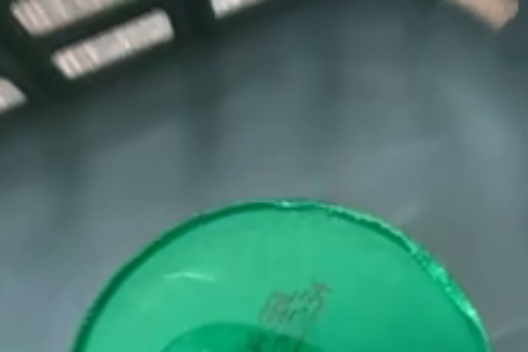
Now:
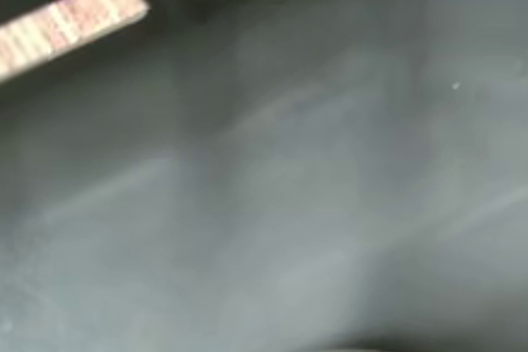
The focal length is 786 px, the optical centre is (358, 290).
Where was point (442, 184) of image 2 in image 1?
[349, 145]
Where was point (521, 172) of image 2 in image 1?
[398, 137]
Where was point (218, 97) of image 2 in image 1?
[207, 91]
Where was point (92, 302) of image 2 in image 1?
[126, 222]
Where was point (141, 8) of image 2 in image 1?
[168, 33]
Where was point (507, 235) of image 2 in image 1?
[391, 176]
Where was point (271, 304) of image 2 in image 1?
hidden
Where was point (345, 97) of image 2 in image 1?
[288, 91]
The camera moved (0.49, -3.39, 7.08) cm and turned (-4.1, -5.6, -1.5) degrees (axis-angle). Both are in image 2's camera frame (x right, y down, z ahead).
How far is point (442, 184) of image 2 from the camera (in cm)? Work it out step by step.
Match in image 1: (349, 145)
Lens distortion: small
With the camera's turn undone = (349, 145) rotated by (4.1, 5.6, 1.5) degrees = (431, 86)
Parallax in y = 86 - 184 = -98 px
Pixels from centre = 86 - 290 = -204 px
Depth = (focal length * move down - pixels from centre * move ahead) / parallax = (786 * (-3.39) - (-204) * 7.08) / (-98) = (-2664.54 - (-1444.32)) / (-98) = -1220.22 / (-98) = 12.5 cm
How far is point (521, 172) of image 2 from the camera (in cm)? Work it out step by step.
Match in image 1: (398, 137)
Lens distortion: small
With the camera's turn undone = (398, 137) rotated by (4.1, 5.6, 1.5) degrees = (482, 78)
Parallax in y = 78 - 172 = -94 px
Pixels from centre = 78 - 290 = -212 px
Depth = (focal length * move down - pixels from centre * move ahead) / parallax = (786 * (-3.39) - (-212) * 7.08) / (-94) = (-2664.54 - (-1500.96)) / (-94) = -1163.58 / (-94) = 12.4 cm
